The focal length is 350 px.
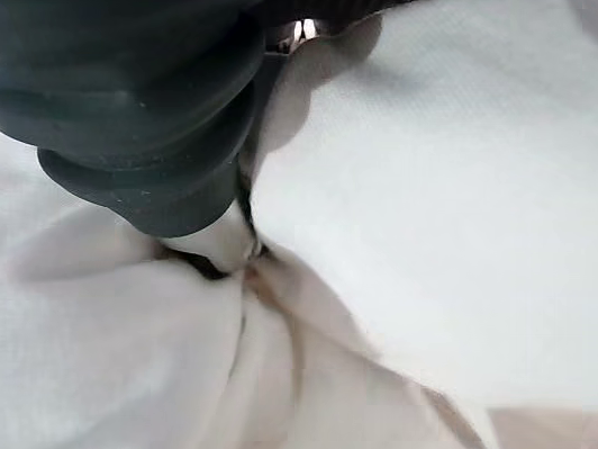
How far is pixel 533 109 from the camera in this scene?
0.248 ft

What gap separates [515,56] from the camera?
0.072m

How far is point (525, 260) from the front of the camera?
0.085 m

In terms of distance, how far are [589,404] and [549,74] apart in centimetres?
7.7

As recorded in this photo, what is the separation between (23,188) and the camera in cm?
7.1

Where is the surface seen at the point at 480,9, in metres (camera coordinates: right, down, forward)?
(0.035, -0.042, 0.071)

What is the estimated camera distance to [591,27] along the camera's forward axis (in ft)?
0.213

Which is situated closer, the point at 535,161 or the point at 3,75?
the point at 3,75

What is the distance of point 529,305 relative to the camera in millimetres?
87

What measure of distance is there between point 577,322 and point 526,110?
5.0cm

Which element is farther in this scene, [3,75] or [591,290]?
[591,290]

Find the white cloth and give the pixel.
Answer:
(441, 217)

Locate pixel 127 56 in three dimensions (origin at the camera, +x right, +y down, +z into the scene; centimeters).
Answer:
(-2.1, -2.0, 4.2)

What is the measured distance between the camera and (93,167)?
5.8 centimetres

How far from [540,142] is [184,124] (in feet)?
0.235

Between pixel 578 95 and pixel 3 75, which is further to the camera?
pixel 578 95

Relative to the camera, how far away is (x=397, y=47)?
75mm
